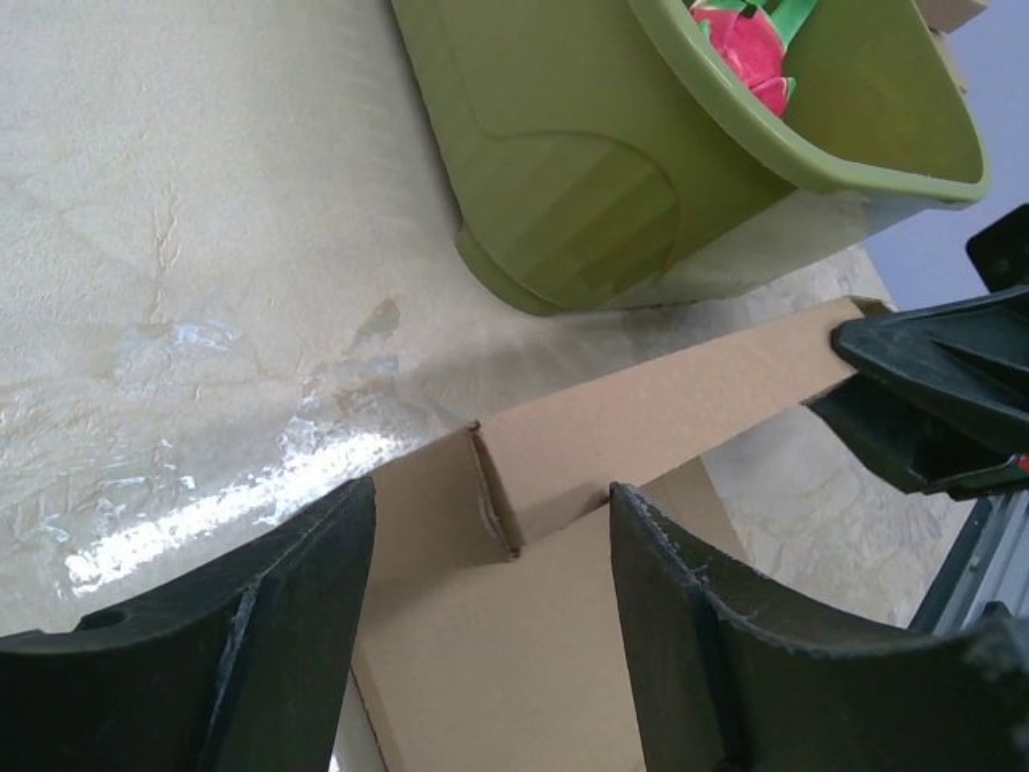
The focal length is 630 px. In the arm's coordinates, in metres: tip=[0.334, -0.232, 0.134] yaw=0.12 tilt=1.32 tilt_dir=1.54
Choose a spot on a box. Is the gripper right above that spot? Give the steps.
Box: pixel (491, 660)
Spot straight below the gripper: (490, 494)
Gap right in the picture ~ 0.071 m
Gap up in the picture ~ -0.032 m
Picture right, in the arm's axes = (cos(yaw), sin(yaw)) = (cos(0.12), sin(0.12)) = (0.993, 0.120)
Picture up, in the arm's axes = (-sin(yaw), cos(yaw)) = (-0.120, 0.993)
Move = gap right * picture right + gap up * picture up = 0.071 * (0.993, 0.120) + (-0.032) * (-0.120, 0.993) = (0.074, -0.023) m
Goal = tip + move = (0.334, -0.232) + (0.074, -0.023) = (0.408, -0.255) m
Distance to move = sqrt(0.074**2 + (-0.023)**2) = 0.077 m
Lined up (within 0.02 m)? 0.077 >= 0.02, so no
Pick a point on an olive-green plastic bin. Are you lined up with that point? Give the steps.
Olive-green plastic bin: pixel (623, 176)
Spot straight below the gripper: (490, 494)
Gap right in the picture ~ 0.058 m
Gap up in the picture ~ 0.134 m
Picture right, in the arm's axes = (cos(yaw), sin(yaw)) = (cos(0.12), sin(0.12)) = (0.993, 0.120)
Picture up, in the arm's axes = (-sin(yaw), cos(yaw)) = (-0.120, 0.993)
Move = gap right * picture right + gap up * picture up = 0.058 * (0.993, 0.120) + 0.134 * (-0.120, 0.993) = (0.042, 0.140) m
Goal = tip + move = (0.334, -0.232) + (0.042, 0.140) = (0.376, -0.092) m
Distance to move = sqrt(0.042**2 + 0.140**2) = 0.146 m
Lined up (within 0.02 m)? 0.146 >= 0.02, so no
